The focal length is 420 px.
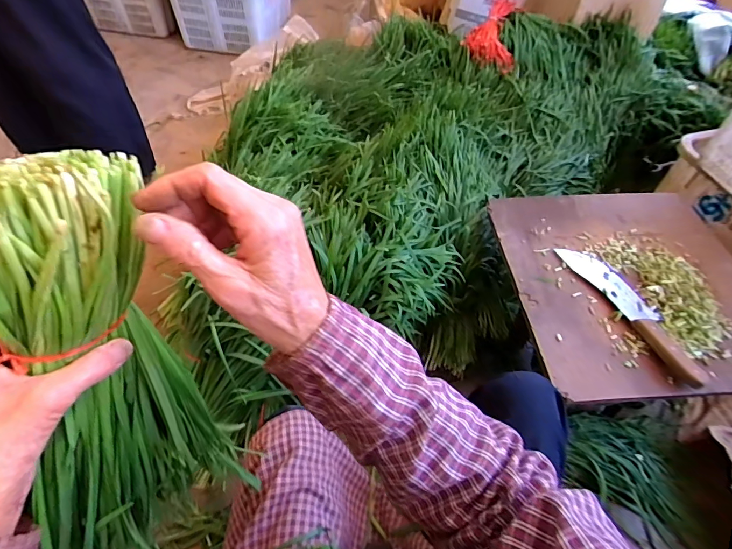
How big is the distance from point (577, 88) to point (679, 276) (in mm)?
775

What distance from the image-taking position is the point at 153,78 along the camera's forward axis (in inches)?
71.79

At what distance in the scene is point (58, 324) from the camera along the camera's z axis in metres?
0.245

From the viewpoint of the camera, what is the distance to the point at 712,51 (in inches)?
50.14

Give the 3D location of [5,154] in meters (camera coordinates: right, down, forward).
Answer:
(-1.244, -0.415, 1.435)

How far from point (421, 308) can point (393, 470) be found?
0.468 meters

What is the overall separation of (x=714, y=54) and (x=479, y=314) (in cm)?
116.1

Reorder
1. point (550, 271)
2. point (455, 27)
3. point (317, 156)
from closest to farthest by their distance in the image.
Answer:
point (550, 271) → point (317, 156) → point (455, 27)

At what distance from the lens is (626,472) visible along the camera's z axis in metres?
0.804

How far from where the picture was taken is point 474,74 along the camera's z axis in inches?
44.88

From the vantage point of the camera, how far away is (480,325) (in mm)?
943

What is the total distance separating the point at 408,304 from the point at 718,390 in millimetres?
469

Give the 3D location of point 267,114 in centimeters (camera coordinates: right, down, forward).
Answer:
(-24.6, -39.7, 103.4)

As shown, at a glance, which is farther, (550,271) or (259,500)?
(550,271)

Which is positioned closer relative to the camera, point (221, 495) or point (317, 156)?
point (221, 495)

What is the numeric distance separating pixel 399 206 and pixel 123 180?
1.883ft

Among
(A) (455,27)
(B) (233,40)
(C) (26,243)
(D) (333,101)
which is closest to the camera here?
(C) (26,243)

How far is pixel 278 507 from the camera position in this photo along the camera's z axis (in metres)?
0.535

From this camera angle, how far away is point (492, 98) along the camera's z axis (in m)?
1.094

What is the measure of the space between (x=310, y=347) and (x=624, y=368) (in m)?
0.565

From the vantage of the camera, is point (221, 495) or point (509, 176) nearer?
point (221, 495)

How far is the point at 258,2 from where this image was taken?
1832 mm

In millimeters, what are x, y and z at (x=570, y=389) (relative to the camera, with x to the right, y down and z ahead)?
(296, 167, 603)
